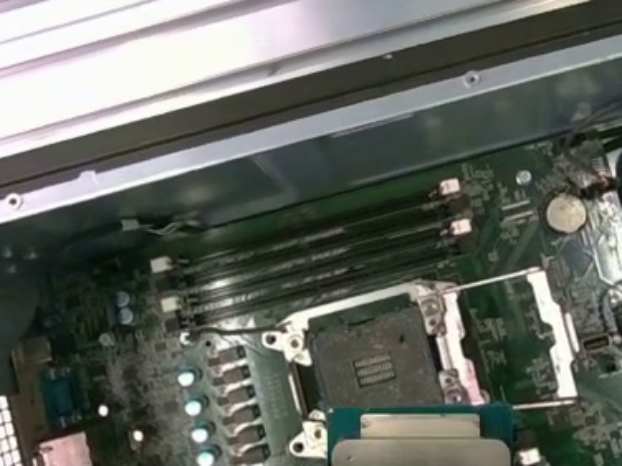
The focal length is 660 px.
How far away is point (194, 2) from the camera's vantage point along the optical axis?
1.264 ft

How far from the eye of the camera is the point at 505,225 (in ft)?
1.07

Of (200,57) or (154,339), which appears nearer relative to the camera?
(154,339)

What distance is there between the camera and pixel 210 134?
0.641 ft

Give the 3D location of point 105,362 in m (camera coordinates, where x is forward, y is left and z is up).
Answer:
(0.346, 0.104, -0.066)

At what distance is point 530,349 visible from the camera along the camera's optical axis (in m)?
0.32

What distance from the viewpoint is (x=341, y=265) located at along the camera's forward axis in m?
0.33

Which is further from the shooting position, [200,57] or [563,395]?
[200,57]

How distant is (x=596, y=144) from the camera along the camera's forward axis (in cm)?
32.4

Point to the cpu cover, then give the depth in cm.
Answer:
(551,324), 31.9 cm

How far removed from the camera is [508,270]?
32.4 centimetres

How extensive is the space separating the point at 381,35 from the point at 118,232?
0.18 metres

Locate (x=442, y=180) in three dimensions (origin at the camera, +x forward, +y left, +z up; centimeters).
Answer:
(32.7, -6.7, 2.6)

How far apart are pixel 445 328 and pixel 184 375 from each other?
13.2 centimetres

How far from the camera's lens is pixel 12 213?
0.660ft

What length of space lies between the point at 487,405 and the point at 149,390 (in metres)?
0.22

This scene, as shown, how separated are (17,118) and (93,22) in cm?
6.9

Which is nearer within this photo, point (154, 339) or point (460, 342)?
point (460, 342)
